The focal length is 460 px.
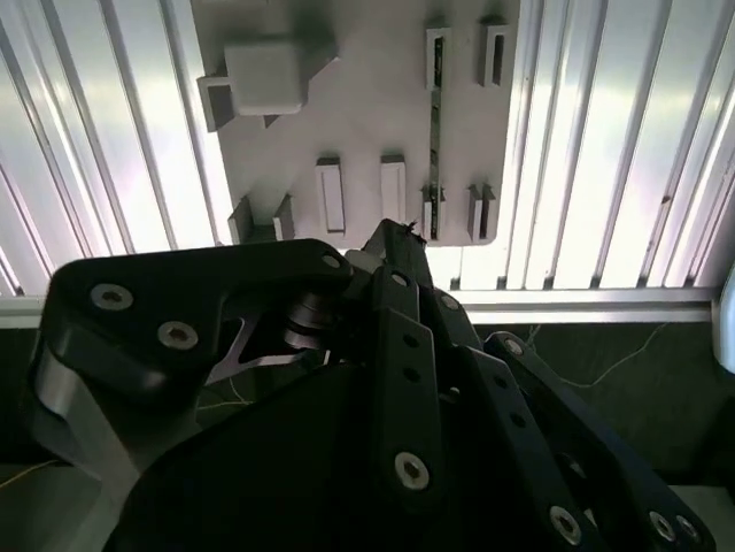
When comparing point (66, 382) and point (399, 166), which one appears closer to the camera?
point (66, 382)

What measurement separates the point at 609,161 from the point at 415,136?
0.481ft

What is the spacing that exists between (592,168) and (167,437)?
0.35m

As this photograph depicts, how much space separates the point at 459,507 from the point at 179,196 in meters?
0.35

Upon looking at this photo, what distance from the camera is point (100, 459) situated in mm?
69

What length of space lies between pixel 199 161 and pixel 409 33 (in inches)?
7.01

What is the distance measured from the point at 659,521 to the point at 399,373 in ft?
0.17

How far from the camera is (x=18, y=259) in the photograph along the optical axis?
15.51 inches

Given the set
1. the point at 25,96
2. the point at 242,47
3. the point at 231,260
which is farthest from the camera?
the point at 25,96

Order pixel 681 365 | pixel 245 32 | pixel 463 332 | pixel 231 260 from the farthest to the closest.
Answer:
pixel 681 365 → pixel 245 32 → pixel 463 332 → pixel 231 260

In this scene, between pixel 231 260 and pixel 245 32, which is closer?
pixel 231 260

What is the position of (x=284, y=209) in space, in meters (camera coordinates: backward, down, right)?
(-0.330, -0.046, -0.059)

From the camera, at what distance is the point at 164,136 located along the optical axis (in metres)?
0.34

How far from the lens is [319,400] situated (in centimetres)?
7.8

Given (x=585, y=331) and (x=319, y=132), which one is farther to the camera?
(x=585, y=331)

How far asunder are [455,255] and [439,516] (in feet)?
1.08

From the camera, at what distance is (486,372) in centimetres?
9.5

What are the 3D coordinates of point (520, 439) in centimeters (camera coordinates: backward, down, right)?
(-7.8, 2.9, 2.7)

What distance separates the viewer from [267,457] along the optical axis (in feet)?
0.21

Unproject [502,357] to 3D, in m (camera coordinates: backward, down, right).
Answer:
(-0.116, 0.021, 0.035)

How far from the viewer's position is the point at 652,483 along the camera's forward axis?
0.287 feet

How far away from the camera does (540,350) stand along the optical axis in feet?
4.82

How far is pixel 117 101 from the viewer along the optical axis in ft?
1.06
